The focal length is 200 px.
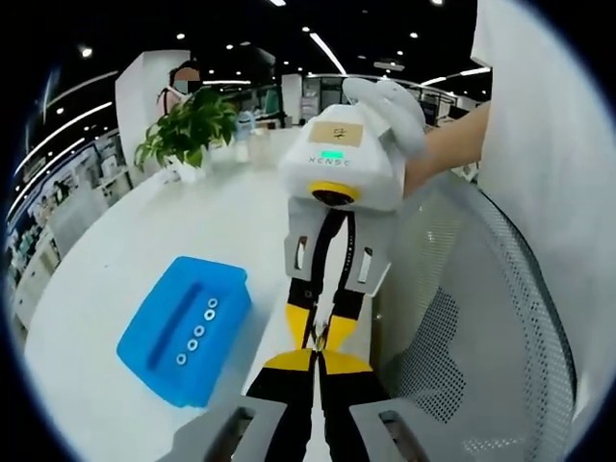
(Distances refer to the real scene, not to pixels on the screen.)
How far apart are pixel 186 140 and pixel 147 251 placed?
0.38 m

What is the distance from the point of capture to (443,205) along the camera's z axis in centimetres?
23.5

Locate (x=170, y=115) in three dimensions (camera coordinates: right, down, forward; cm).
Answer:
(-48.6, -44.0, 41.3)

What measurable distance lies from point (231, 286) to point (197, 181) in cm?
57.4

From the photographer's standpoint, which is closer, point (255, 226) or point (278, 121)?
point (255, 226)

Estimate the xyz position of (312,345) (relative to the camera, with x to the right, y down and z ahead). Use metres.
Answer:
(-0.007, 0.085, 0.169)

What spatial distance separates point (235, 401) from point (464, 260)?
0.790 feet

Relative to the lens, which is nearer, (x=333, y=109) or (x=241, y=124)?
(x=333, y=109)

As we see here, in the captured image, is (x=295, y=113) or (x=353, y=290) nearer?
(x=353, y=290)

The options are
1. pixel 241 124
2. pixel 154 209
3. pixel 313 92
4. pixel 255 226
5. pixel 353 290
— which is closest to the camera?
pixel 353 290

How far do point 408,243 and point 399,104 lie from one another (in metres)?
0.24

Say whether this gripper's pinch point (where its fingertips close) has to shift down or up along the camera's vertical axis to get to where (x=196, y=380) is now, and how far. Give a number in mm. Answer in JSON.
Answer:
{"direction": "down", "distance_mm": 59}

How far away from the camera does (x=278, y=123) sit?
5.821 ft

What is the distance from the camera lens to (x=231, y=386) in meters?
0.16

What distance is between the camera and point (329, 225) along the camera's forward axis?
5.98 inches

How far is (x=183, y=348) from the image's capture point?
0.19 m

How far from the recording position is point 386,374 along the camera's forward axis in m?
0.20

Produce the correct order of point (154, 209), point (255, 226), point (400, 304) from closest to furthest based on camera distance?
point (400, 304)
point (255, 226)
point (154, 209)

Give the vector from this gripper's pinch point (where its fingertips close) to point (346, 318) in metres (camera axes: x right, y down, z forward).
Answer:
(0.017, -0.006, 0.037)

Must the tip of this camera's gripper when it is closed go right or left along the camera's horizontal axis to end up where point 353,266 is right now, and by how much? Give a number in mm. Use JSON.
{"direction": "right", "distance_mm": 21}

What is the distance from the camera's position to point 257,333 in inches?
8.45

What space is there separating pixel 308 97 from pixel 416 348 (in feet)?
19.63

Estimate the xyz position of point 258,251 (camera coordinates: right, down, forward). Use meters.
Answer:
(-0.101, 0.001, 0.322)

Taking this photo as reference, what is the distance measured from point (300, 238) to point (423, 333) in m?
0.18

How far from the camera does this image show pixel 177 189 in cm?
57.2

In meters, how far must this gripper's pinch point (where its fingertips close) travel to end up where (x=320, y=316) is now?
0.12

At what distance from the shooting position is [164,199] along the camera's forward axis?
20.52 inches
